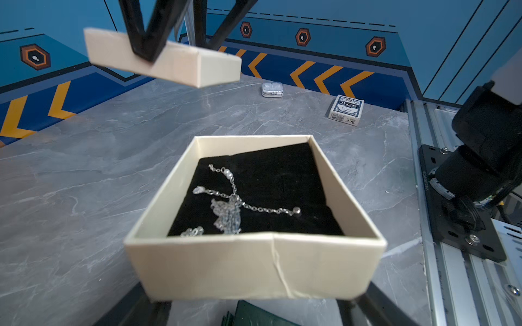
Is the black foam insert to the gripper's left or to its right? right
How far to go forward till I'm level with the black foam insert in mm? approx. 37 mm
